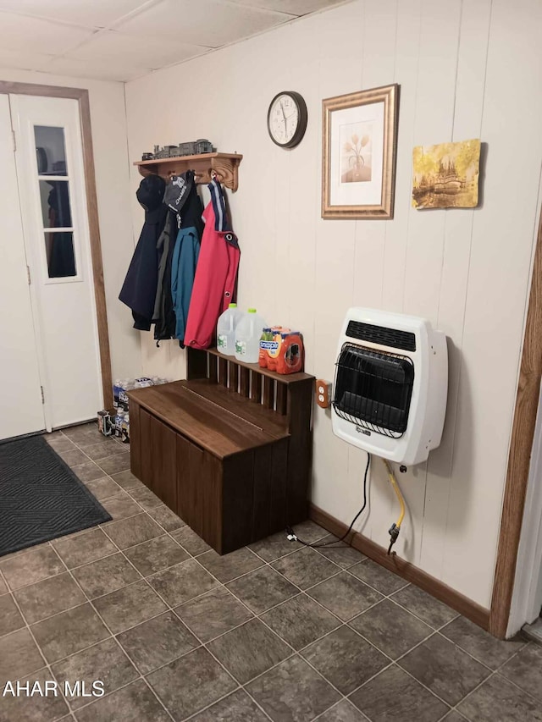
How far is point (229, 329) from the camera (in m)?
3.16
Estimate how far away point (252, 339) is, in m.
3.02
